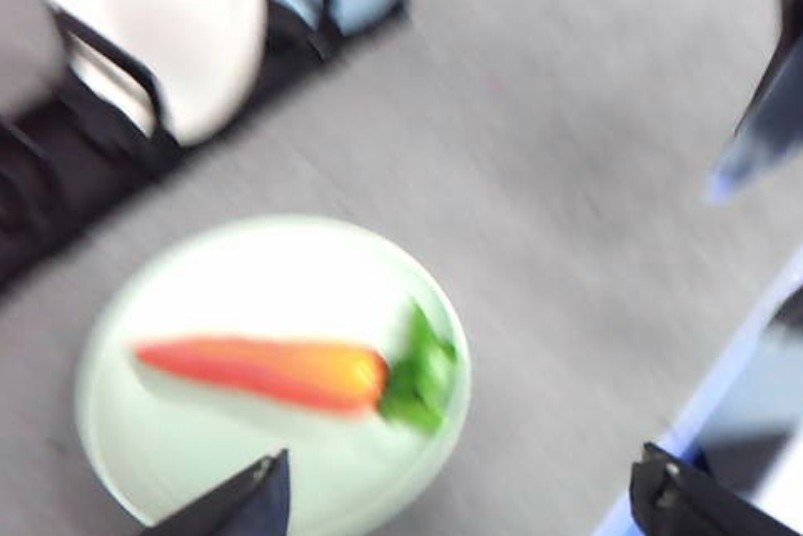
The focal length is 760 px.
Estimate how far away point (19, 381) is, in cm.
42.9
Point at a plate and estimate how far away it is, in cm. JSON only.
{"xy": [164, 438], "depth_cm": 41.4}
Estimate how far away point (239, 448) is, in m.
0.413
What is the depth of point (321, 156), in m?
0.523
